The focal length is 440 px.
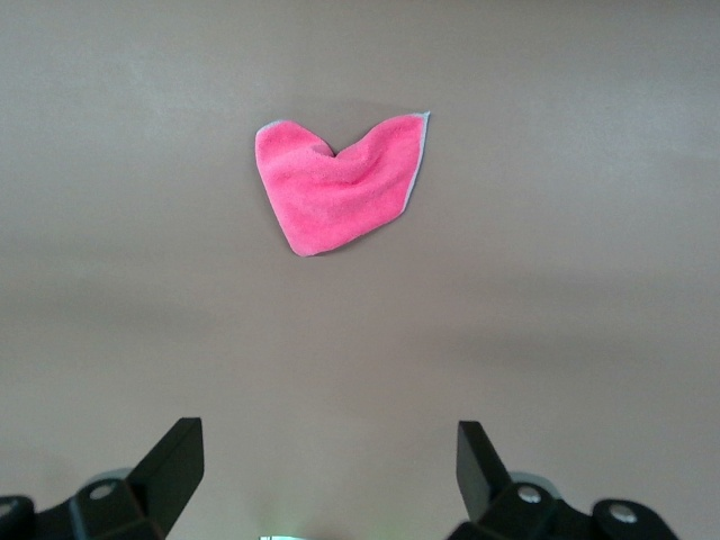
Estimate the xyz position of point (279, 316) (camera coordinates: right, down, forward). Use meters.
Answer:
(-0.114, 0.061, 0.596)

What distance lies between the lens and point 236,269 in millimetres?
581

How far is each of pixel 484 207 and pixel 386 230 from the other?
0.422ft

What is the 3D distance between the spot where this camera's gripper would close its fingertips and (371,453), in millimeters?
524

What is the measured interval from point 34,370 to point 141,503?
66.0 cm

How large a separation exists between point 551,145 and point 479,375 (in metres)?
0.319

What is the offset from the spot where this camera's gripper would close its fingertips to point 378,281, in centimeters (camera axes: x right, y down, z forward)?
(3.2, -4.6, 42.0)

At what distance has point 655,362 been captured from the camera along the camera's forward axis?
1.985 feet

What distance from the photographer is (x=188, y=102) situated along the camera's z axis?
20.97 inches

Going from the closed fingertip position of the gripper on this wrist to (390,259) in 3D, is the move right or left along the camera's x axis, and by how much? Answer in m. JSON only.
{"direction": "right", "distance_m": 0.048}

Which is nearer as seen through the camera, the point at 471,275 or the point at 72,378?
the point at 471,275

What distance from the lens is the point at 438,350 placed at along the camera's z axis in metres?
0.604

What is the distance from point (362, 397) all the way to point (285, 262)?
0.222m

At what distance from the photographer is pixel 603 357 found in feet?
1.980

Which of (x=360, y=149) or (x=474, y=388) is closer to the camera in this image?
(x=360, y=149)

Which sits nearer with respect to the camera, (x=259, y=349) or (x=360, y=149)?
(x=360, y=149)

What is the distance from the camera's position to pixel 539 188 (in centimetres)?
55.2

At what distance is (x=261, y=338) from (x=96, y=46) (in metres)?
0.414

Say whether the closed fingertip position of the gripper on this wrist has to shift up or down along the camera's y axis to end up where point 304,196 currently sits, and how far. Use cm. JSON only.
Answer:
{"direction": "up", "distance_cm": 15.3}

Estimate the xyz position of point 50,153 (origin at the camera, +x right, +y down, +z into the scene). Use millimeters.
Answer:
(-398, -150, 548)

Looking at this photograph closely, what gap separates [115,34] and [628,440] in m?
0.876

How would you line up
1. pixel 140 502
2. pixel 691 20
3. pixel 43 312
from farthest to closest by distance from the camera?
pixel 43 312
pixel 691 20
pixel 140 502

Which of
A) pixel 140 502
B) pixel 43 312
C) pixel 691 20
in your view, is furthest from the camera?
pixel 43 312

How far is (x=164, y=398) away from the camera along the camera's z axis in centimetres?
62.6

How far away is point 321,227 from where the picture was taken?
0.556 metres

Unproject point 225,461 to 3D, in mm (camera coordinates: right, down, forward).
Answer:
(-206, 285, 650)

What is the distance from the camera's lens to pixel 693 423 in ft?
2.054
